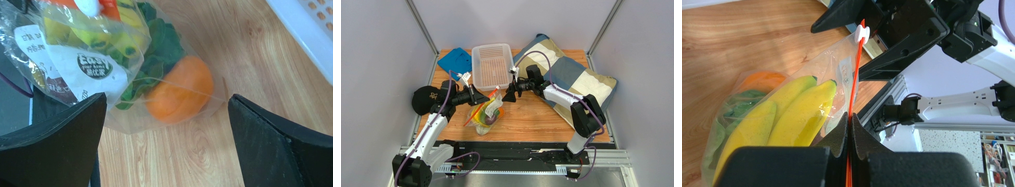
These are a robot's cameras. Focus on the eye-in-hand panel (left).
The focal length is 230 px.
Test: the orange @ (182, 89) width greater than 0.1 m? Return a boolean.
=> false
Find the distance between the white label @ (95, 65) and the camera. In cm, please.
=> roughly 16.1 cm
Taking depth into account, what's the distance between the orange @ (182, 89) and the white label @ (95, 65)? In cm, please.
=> roughly 9.5 cm
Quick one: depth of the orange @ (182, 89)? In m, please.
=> roughly 0.225 m
